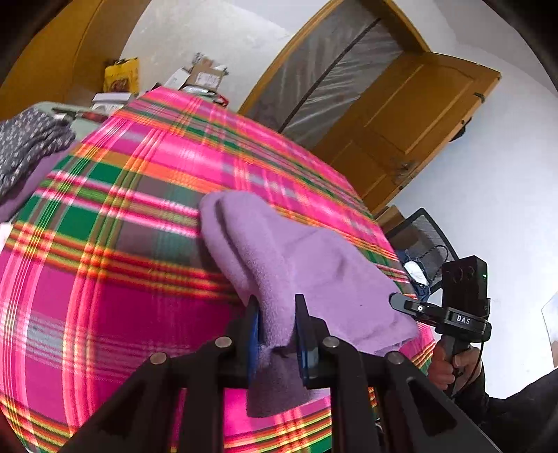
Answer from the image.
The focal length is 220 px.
Taking 300 cm as the threshold, is pixel (333, 89) beyond it from the camera? Answer yes or no.
Answer:
no
Which is farther from the spot the photo was taken from, pixel (279, 393) or pixel (357, 133)?
Answer:
pixel (357, 133)
Using depth, how far is pixel (357, 133) from pixel (303, 411)?
Answer:
170 cm
Between pixel (225, 170) and pixel (185, 333), which is nearer the lens?
Answer:
pixel (185, 333)
Tell me the distance from the viewpoint to pixel (303, 411).
Answer:
14 cm
Give the depth of pixel (150, 234) relative to the camera.
Answer:
17 cm
